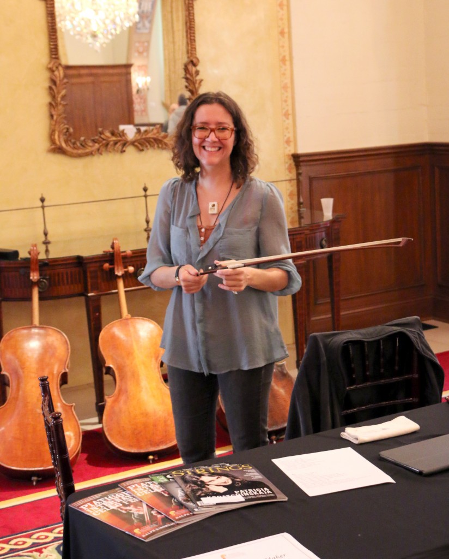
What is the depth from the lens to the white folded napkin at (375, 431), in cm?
165.7
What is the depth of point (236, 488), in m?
1.406
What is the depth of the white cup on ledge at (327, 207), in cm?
427.0
